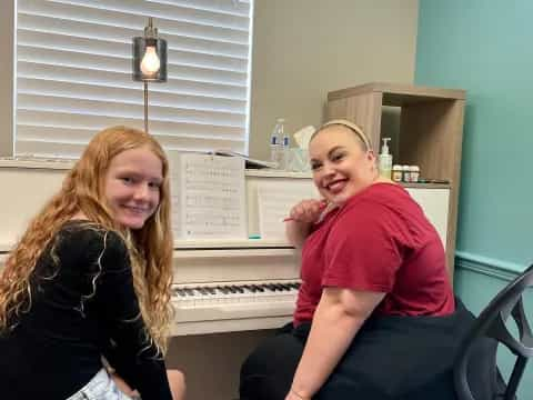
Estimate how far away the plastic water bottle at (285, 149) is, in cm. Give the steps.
Endpoints: (286, 134), (285, 169)
True size ≈ 15.1 cm
Size in pixels = √((286 − 285)² + (169 − 134)²) = 35 px
Focal length ≈ 530 px
Depth = focal length × true size / size in pixels = 530 × 15.1 / 35 = 228.7 cm
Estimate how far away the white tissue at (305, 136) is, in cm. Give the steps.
Endpoints: (311, 125), (301, 149)
True size ≈ 11.2 cm
Size in pixels = √((311 − 301)² + (149 − 125)²) = 26 px
Depth = focal length × true size / size in pixels = 530 × 11.2 / 26 = 228.3 cm
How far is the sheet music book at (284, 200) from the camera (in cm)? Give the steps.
Endpoints: (286, 177), (286, 243)
True size ≈ 24.9 cm
Size in pixels = 243 − 177 = 66 px
Depth = focal length × true size / size in pixels = 530 × 24.9 / 66 = 200.0 cm
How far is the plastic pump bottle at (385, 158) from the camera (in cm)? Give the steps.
Endpoints: (385, 137), (385, 177)
True size ≈ 17.5 cm
Size in pixels = 177 − 137 = 40 px
Depth = focal length × true size / size in pixels = 530 × 17.5 / 40 = 231.9 cm
